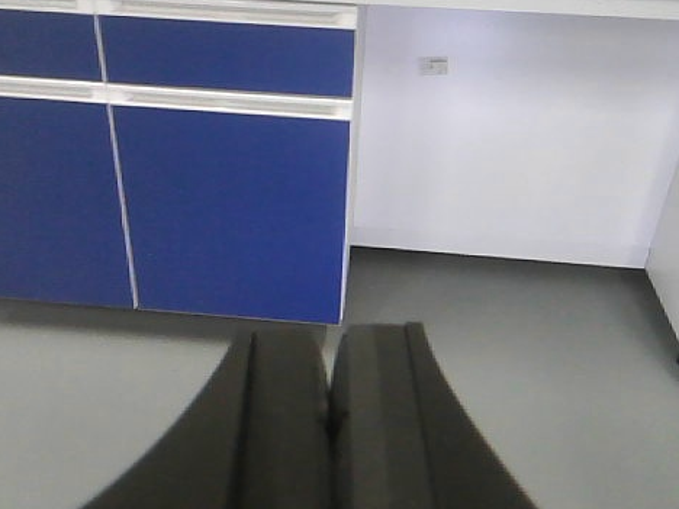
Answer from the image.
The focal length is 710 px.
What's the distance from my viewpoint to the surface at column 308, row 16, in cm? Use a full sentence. The surface at column 308, row 16 is at a depth of 99.7 centimetres.
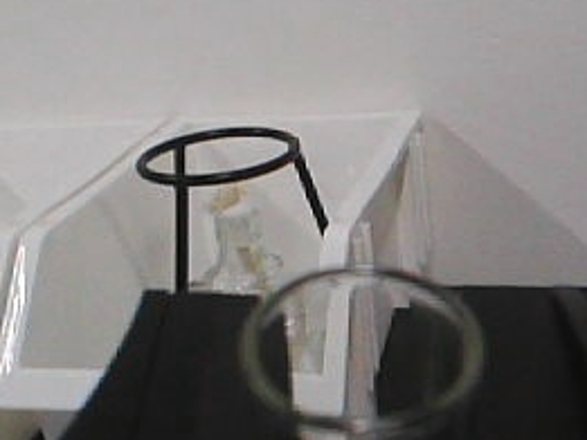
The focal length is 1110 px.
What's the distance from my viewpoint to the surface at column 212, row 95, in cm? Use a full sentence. The surface at column 212, row 95 is at a depth of 67.2 centimetres.
